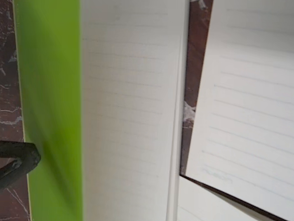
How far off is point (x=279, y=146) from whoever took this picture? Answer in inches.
Approx. 6.4 in

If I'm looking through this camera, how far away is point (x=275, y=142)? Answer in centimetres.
Approx. 16.2 cm

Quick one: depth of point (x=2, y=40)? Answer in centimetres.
Approx. 24.2 cm

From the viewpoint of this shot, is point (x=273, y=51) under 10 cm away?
No

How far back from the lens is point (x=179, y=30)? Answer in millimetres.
Approx. 170 mm

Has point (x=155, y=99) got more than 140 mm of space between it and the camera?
Yes

